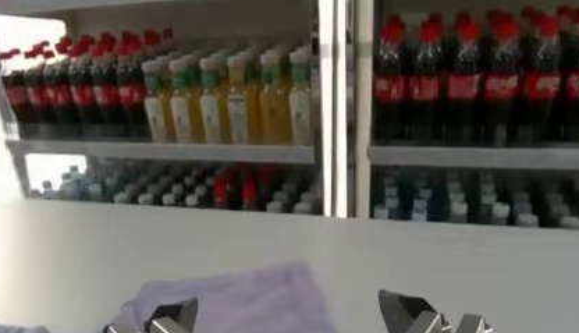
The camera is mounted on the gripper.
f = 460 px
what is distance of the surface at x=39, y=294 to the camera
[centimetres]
I'd estimate 40.1 centimetres.
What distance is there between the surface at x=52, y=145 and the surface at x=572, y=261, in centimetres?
It comes to 121.8 centimetres.
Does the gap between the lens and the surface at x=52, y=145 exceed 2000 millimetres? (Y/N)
N
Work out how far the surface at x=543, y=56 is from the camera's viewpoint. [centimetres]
It's about 88.3 centimetres away.
